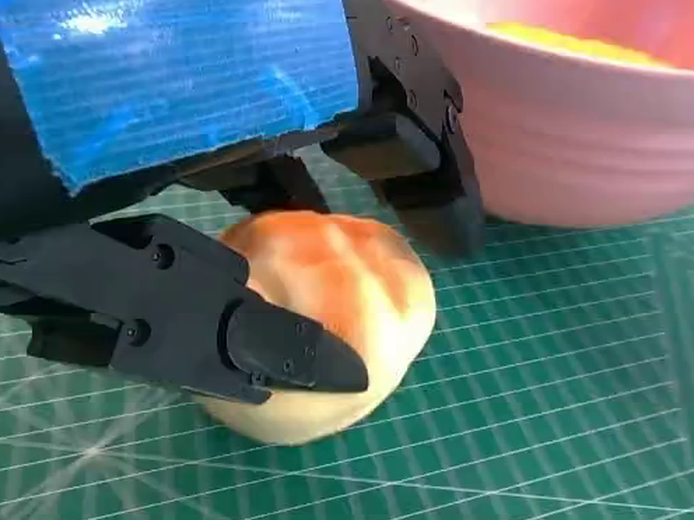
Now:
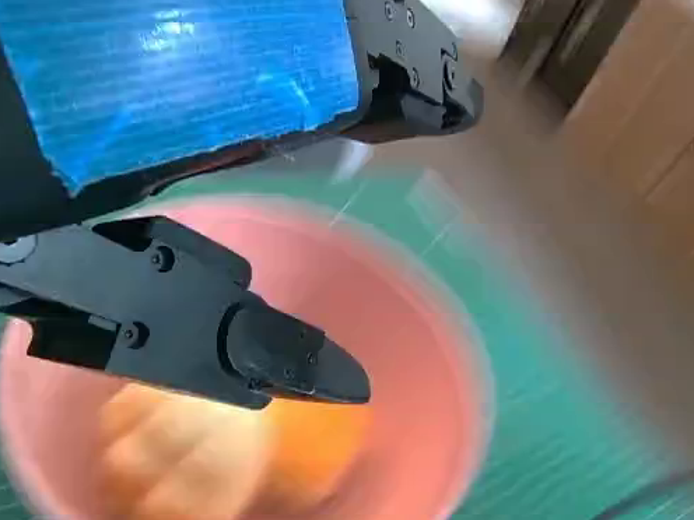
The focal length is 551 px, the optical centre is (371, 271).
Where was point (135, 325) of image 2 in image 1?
on the gripper
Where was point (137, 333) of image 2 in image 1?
on the gripper
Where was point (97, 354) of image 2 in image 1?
on the gripper
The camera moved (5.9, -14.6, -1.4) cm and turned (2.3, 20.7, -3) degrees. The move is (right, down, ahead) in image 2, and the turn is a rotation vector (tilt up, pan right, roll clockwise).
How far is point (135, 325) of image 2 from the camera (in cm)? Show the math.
Same point in image 1: it moves with the camera, so can't triangulate
Estimated depth ≈ 8.6 cm
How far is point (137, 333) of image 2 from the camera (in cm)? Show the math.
Same point in image 1: it moves with the camera, so can't triangulate
Estimated depth ≈ 8.6 cm
